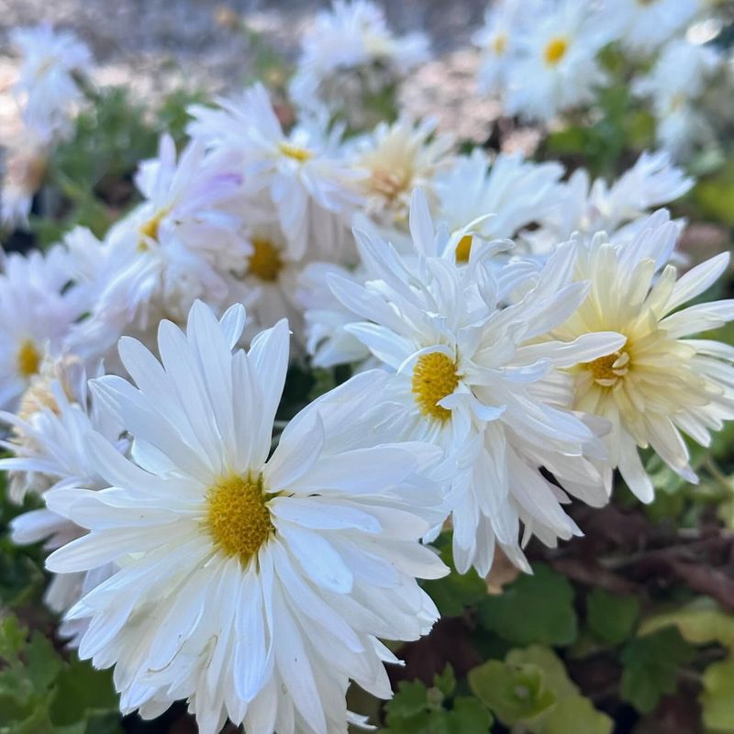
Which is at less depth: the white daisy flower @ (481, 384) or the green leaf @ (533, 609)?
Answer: the white daisy flower
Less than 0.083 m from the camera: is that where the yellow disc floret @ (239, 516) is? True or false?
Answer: false
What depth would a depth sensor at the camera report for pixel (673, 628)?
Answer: around 0.28 m
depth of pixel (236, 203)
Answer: around 0.27 m
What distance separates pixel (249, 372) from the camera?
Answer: around 0.19 m
